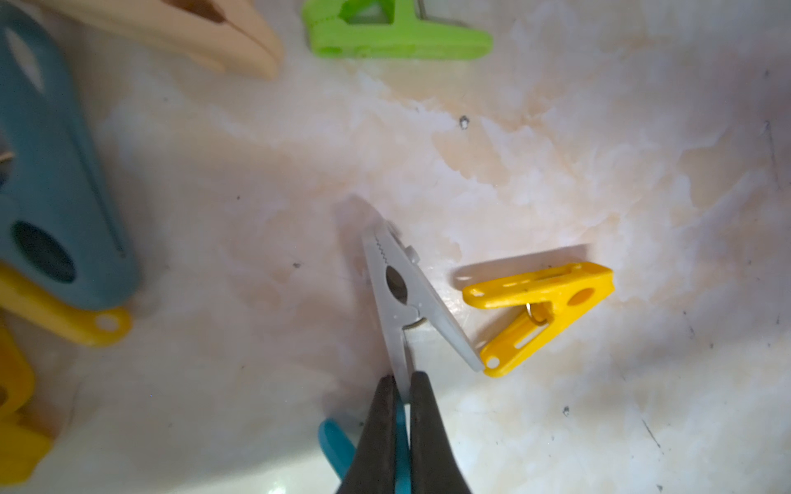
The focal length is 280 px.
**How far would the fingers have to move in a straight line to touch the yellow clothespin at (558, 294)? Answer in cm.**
6.4cm

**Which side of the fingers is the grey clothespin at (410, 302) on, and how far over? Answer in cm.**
right: 0.4cm

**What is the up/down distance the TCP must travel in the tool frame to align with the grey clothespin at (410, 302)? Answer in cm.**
up: 3.5cm

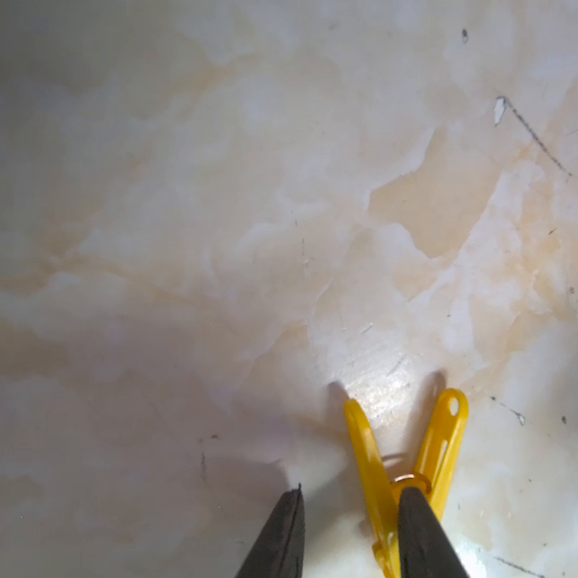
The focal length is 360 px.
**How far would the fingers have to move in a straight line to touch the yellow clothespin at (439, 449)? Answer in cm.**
3.4cm

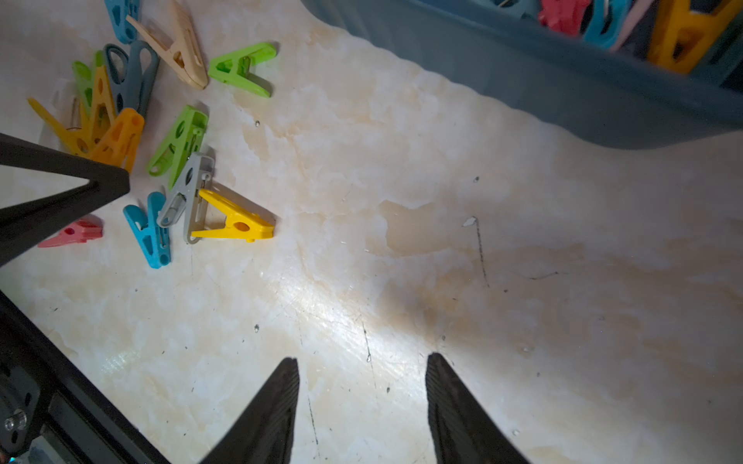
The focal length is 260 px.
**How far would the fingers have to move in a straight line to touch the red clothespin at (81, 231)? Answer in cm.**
24.4cm

